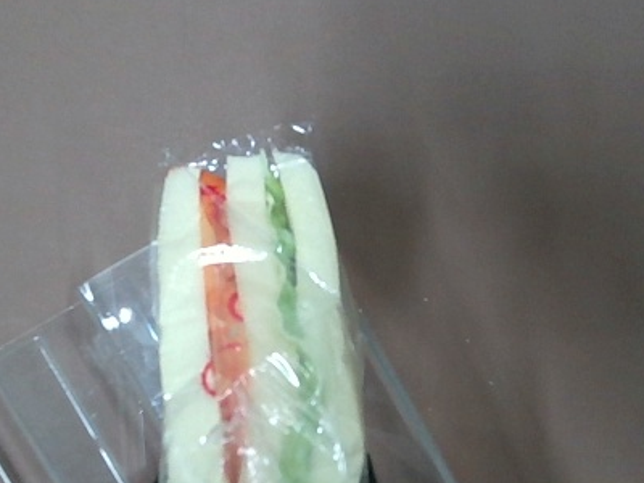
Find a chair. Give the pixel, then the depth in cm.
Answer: I can't see the chair here.
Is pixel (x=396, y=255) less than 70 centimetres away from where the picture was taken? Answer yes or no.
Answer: Yes.
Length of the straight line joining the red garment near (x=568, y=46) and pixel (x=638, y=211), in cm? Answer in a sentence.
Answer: I can't see the red garment here.
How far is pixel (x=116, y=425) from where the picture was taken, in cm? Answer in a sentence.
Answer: From the look of it, pixel (x=116, y=425) is 36.3 centimetres from the camera.
